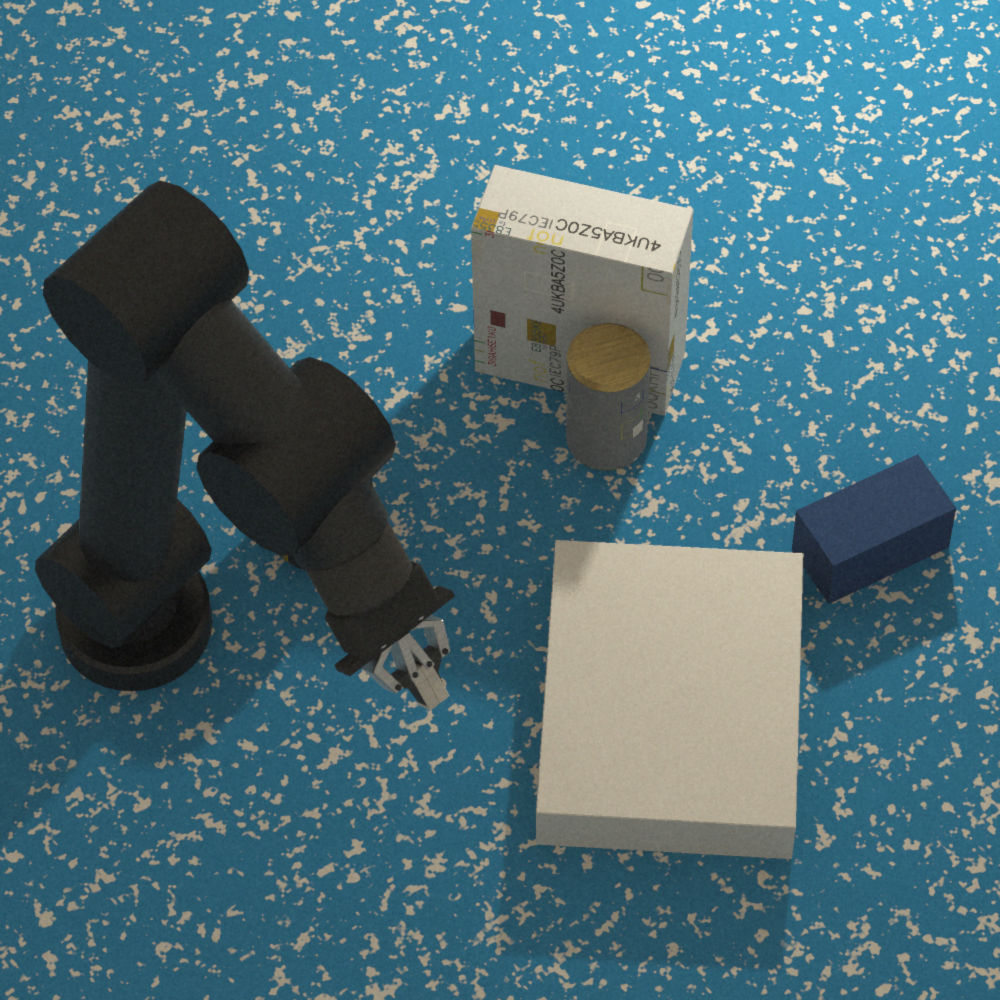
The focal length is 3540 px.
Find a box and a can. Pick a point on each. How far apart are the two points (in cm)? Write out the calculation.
Box: pixel (576, 277), depth ~ 277.7 cm
Can: pixel (607, 396), depth ~ 278.0 cm
Offset across the image ~ 9.7 cm
Depth offset = 278.0 - 277.7 = 0.3 cm
Distance = sqrt(offset across the image**2 + depth offset**2) = sqrt(9.7**2 + 0.3**2) = 9.7 cm
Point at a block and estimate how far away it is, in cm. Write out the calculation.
Location: (873, 528)
Edge pixels: (803, 561), (946, 494)
Apparent span = sqrt((946 - 803)**2 + (561 - 494)**2) = 158 px
Physical span ~ 12.5 cm
Distance from the camera = focal length * physical span / apparent span = 3540 * 12.5 / 158 = 280.1 cm
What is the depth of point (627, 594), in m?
2.751
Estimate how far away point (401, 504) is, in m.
2.861
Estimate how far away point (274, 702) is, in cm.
276.3
